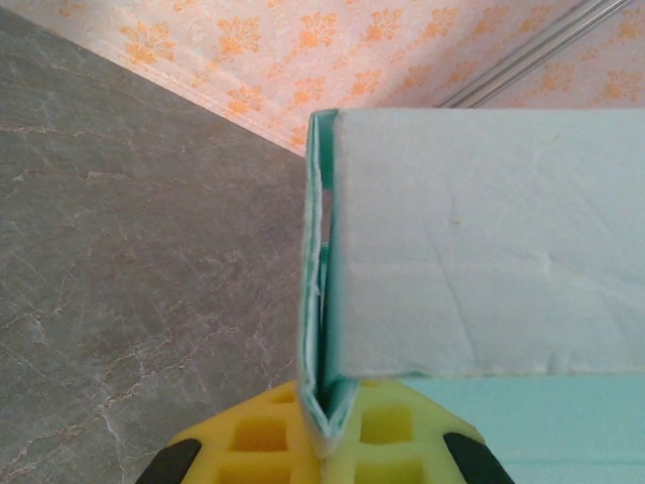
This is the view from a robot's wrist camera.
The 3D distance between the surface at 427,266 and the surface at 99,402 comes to 227mm.
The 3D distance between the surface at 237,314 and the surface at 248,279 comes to 47mm.
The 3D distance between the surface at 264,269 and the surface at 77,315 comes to 202mm.
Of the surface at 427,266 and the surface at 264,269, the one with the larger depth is the surface at 264,269.
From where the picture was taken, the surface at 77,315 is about 230mm away.
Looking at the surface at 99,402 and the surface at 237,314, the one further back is the surface at 237,314.
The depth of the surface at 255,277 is 392mm.
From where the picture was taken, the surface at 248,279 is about 381mm away.
